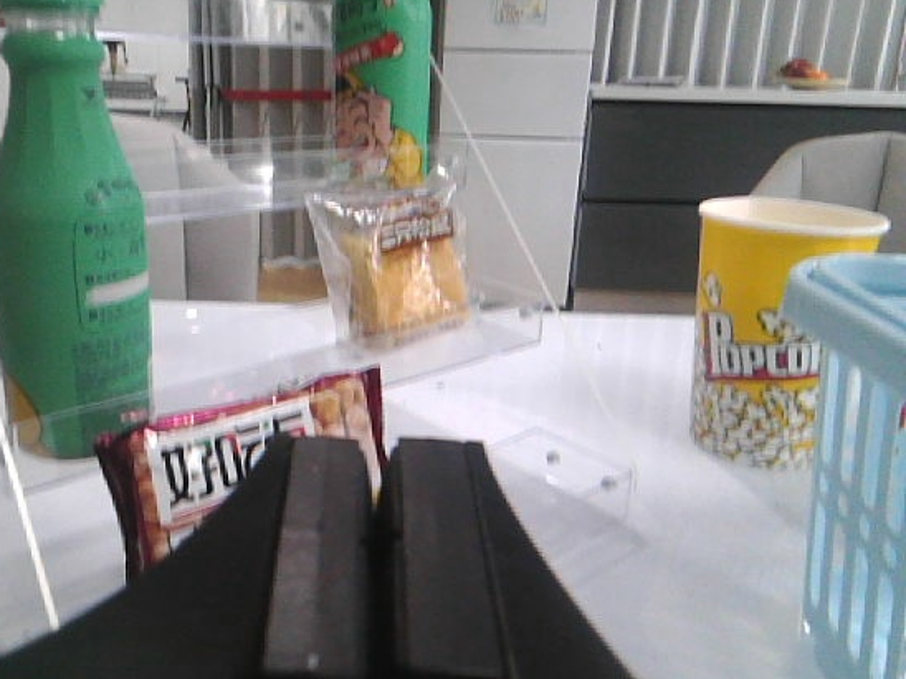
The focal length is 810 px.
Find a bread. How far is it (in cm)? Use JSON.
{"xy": [402, 268], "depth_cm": 49.2}
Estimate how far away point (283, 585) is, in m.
0.080
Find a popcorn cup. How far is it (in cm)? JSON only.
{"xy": [774, 332], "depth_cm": 55.4}
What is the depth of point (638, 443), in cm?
62.8
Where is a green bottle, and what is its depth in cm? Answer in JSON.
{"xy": [65, 233], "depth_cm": 33.6}
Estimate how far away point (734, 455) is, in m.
0.595
